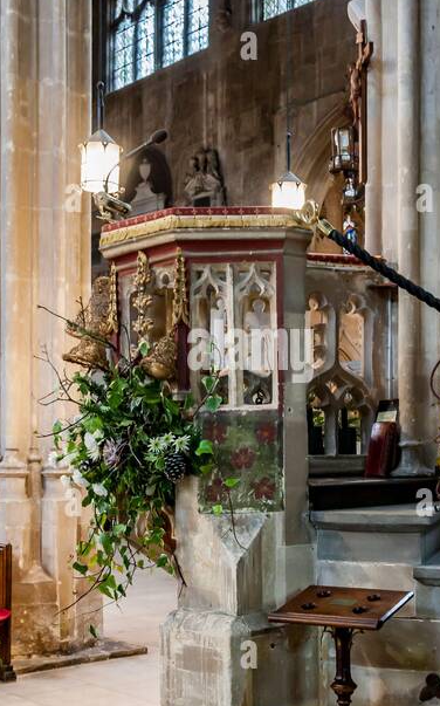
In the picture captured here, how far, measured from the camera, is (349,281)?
498 centimetres

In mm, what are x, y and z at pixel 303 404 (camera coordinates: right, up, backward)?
(319, -198, -4121)

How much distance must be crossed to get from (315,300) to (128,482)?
1.43 m

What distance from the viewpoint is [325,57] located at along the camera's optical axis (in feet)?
59.3

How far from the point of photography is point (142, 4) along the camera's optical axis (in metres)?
22.4

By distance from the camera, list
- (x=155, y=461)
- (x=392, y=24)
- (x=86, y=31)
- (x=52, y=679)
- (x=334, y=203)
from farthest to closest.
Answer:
(x=334, y=203), (x=86, y=31), (x=52, y=679), (x=392, y=24), (x=155, y=461)

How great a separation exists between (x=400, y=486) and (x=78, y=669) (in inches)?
146

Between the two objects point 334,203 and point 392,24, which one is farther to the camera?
point 334,203

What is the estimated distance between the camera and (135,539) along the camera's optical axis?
4075 millimetres

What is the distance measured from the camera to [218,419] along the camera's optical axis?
399 centimetres

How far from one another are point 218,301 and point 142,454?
0.64m

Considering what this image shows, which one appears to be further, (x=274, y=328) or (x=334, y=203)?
(x=334, y=203)

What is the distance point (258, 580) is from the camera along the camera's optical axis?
393cm

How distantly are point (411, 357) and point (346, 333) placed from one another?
33.7 inches

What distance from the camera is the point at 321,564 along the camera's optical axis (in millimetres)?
4116

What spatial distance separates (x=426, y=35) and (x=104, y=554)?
2.98m

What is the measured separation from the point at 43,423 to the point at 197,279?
4.39 meters

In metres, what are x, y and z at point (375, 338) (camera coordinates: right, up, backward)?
(0.74, 0.06, -5.17)

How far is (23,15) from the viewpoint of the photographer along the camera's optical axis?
27.6 feet

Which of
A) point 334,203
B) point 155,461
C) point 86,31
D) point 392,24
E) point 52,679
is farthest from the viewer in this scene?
point 334,203

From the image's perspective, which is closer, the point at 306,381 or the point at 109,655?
the point at 306,381

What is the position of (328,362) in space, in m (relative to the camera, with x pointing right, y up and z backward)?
(0.49, -0.05, -4.94)

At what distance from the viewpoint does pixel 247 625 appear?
3836 millimetres
